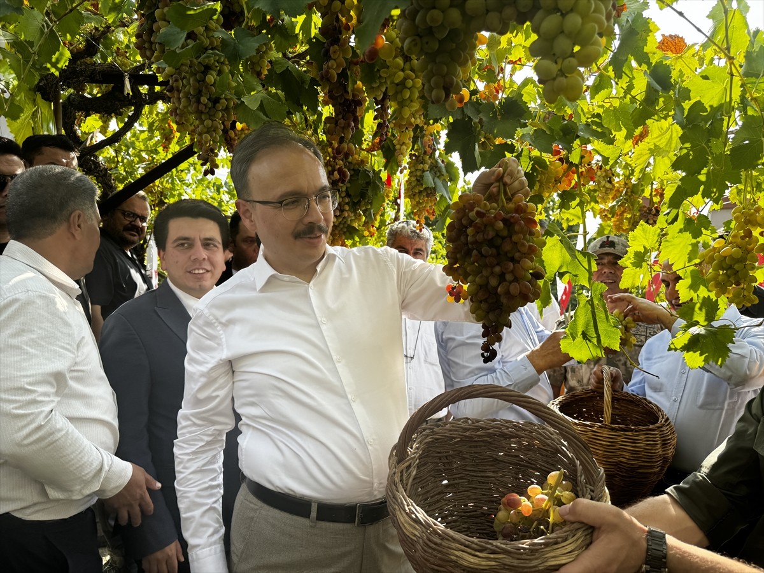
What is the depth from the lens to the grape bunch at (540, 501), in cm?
153.6
